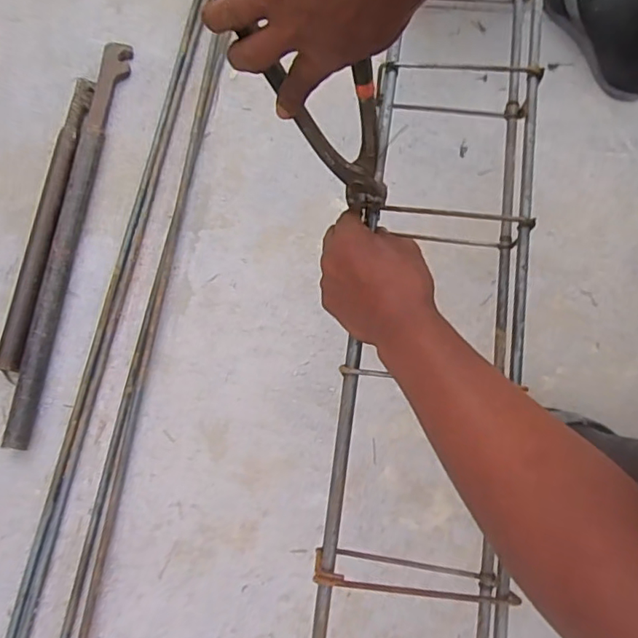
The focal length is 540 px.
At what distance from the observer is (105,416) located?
25.13 inches

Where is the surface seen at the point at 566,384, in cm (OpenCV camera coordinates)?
(29.8, 7.9, 64.5)

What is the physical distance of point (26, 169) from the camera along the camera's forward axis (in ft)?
2.40

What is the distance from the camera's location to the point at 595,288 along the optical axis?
2.211ft

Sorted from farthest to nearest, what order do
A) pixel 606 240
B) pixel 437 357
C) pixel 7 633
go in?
pixel 606 240 → pixel 7 633 → pixel 437 357

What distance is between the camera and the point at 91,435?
0.63m

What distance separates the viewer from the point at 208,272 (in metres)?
0.68

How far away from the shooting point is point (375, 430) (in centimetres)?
63.7

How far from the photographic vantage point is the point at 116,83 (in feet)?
2.47

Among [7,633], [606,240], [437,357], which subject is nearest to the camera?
[437,357]

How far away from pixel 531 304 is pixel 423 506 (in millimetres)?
284

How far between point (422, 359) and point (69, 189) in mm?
548

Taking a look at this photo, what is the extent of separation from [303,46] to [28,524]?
1.935 ft

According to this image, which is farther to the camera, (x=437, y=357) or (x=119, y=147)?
(x=119, y=147)

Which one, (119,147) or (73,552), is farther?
(119,147)

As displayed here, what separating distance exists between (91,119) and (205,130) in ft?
0.49

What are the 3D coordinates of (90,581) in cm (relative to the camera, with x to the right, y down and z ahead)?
(-24.9, 28.6, 59.1)

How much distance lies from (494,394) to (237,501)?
1.323 feet

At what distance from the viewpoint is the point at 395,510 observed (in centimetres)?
60.3

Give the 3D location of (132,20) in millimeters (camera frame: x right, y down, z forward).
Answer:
(-271, -434, 787)

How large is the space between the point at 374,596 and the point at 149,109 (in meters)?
0.68

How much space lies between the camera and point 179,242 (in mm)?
690

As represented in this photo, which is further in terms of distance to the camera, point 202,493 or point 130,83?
point 130,83
